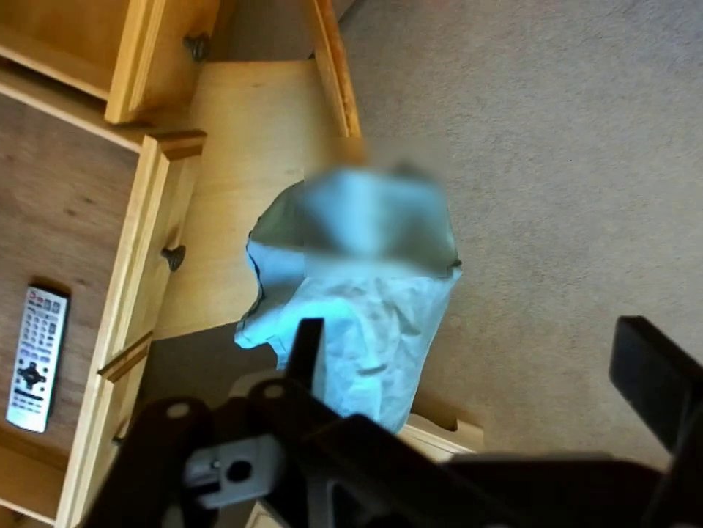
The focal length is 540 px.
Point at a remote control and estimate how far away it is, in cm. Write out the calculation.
Position in the image: (47, 303)
Opposite edges: (16, 355), (56, 362)
Apparent size = sqrt((56 - 16)^2 + (362 - 355)^2) = 41 px
Physical size ≈ 5.3 cm
Distance from the camera = focal length * physical size / apparent size = 540 * 5.3 / 41 = 69.8 cm
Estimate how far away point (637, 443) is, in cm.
129.2
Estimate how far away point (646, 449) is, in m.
1.29
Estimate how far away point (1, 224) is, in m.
0.64
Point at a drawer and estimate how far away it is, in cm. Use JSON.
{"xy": [144, 28], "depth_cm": 47.9}
